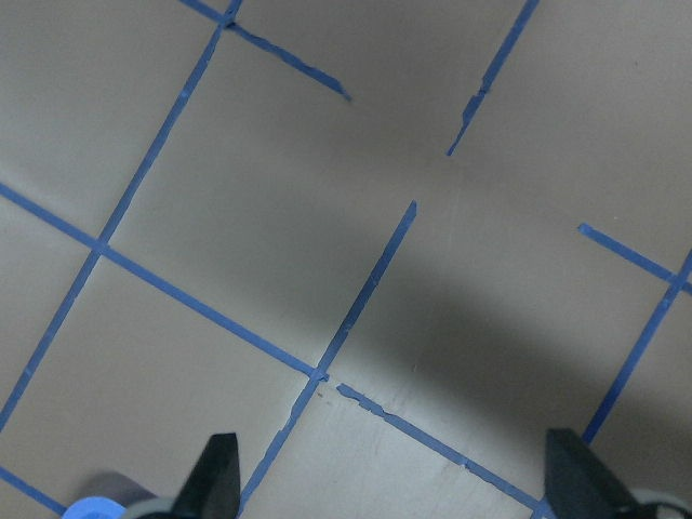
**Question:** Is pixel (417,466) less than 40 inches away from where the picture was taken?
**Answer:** Yep

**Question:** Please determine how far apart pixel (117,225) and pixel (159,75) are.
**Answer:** 5.8 inches

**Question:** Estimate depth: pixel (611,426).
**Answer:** 17.9 inches

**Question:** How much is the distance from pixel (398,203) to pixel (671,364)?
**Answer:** 11.3 inches

